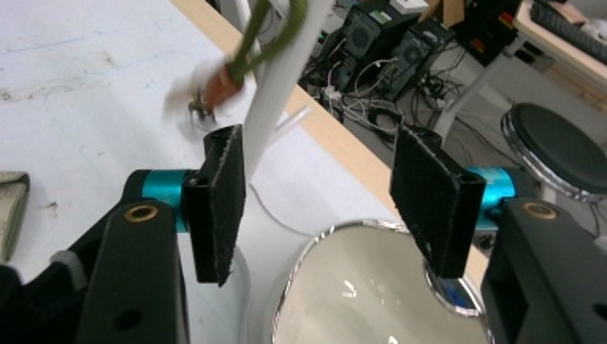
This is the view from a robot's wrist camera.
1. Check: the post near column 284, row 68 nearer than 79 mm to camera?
No.
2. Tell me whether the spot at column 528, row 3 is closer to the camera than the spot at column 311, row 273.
No.
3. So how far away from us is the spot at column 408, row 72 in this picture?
The image puts the spot at column 408, row 72 at a depth of 1631 mm.
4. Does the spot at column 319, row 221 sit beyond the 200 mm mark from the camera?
Yes.
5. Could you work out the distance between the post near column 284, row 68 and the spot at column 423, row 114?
The 3D distance between the post near column 284, row 68 and the spot at column 423, row 114 comes to 1814 mm.
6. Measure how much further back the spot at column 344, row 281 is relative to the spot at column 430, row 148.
Relative to the camera, the spot at column 344, row 281 is deeper than the spot at column 430, row 148 by 152 mm.
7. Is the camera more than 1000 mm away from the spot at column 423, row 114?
Yes.
